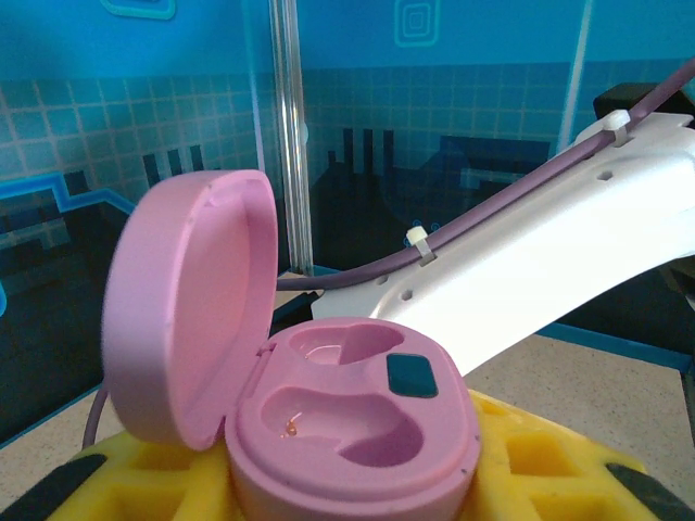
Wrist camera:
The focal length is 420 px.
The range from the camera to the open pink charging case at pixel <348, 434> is 0.067 metres.
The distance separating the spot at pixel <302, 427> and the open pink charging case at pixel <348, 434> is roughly 0.008 metres.
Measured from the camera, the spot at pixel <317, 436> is 0.067 metres away.
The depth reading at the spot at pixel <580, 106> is 0.598 metres.
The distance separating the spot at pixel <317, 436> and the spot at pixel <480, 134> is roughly 0.694 metres.
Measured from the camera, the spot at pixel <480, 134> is 0.683 metres away.
